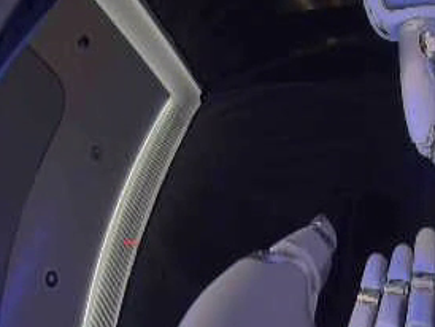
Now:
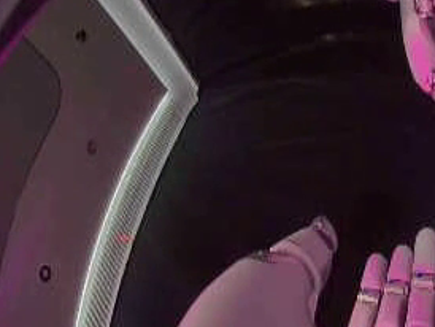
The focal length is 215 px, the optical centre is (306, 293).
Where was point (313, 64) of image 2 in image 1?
[315, 68]
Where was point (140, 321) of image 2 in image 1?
[146, 324]
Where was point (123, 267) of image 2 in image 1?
[127, 271]
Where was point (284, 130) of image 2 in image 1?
[288, 136]
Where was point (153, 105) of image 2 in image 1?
[156, 109]
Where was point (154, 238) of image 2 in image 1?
[159, 243]
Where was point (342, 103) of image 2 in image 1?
[344, 109]
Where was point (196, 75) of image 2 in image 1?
[198, 78]
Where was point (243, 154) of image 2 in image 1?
[247, 159]
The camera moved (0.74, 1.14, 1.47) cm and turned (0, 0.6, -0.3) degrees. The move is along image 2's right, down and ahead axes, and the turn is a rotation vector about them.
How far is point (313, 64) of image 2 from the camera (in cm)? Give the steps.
Match in image 1: (315, 68)
Lens distortion: too large to triangulate
Estimated depth: about 86.9 cm
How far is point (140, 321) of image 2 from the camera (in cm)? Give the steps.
Match in image 1: (146, 324)
Lens distortion: too large to triangulate
Estimated depth: about 88.5 cm
